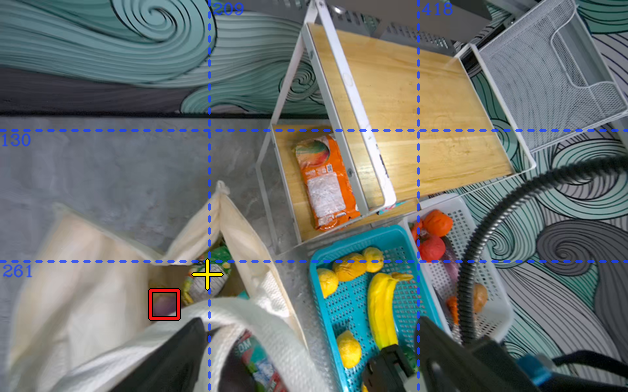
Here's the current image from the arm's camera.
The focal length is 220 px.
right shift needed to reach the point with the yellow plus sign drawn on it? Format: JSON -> {"result": false}
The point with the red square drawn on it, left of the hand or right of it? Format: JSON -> {"result": "left"}
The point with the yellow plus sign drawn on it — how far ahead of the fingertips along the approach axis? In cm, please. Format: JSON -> {"result_cm": 19.1}
